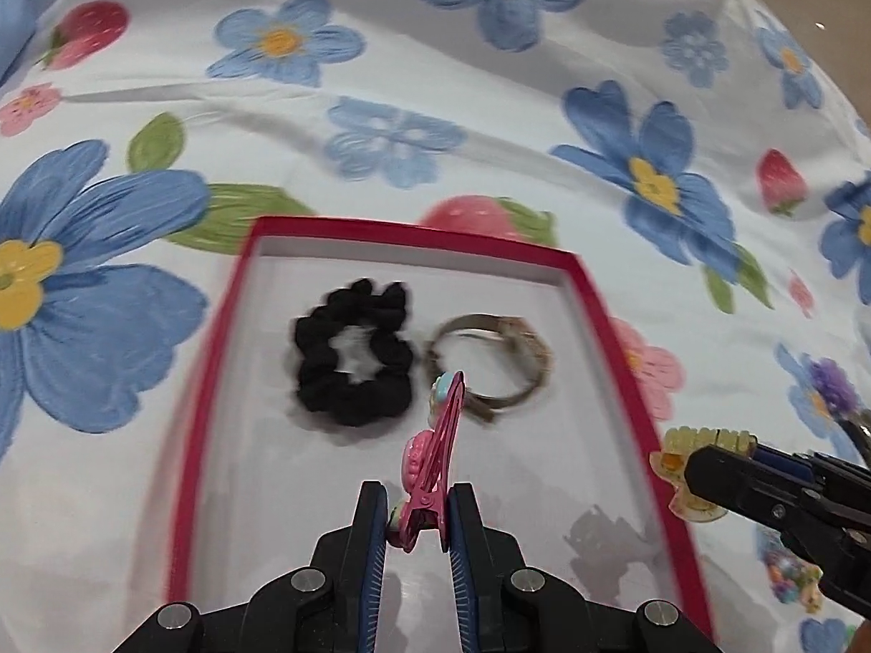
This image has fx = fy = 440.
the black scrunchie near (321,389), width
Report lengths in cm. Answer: 5.2
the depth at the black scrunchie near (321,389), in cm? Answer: 18.6
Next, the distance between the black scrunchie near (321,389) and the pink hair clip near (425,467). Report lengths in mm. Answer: 81
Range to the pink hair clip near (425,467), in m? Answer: 0.120
